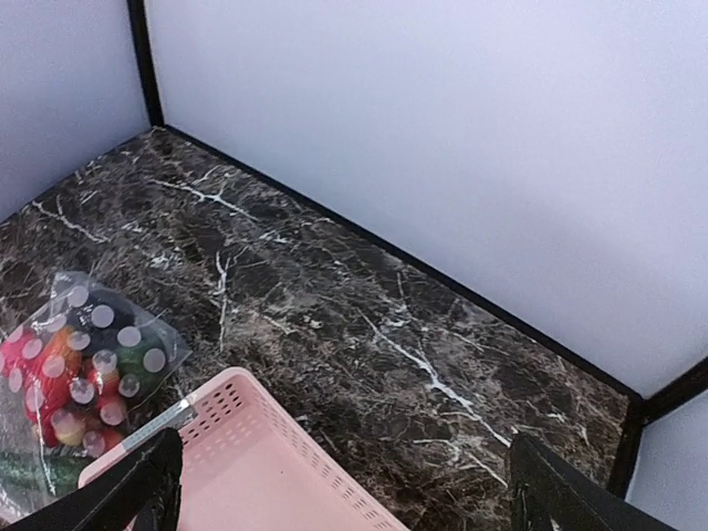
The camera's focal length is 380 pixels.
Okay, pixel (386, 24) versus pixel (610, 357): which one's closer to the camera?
pixel (386, 24)
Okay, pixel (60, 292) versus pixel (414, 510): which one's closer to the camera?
pixel (414, 510)
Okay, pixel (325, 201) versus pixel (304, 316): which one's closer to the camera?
pixel (304, 316)
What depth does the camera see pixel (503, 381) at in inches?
17.6
